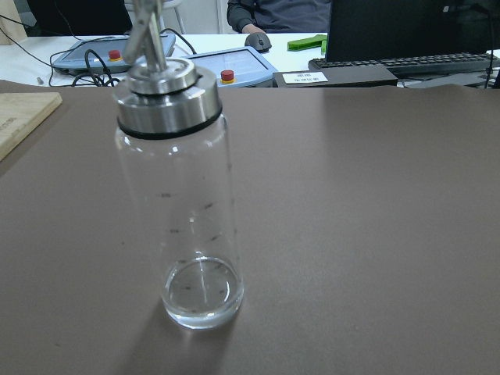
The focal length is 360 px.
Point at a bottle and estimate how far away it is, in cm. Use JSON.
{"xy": [170, 137], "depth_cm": 16.7}
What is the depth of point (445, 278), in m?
0.277
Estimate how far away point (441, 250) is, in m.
0.299
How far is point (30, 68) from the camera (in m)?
0.996
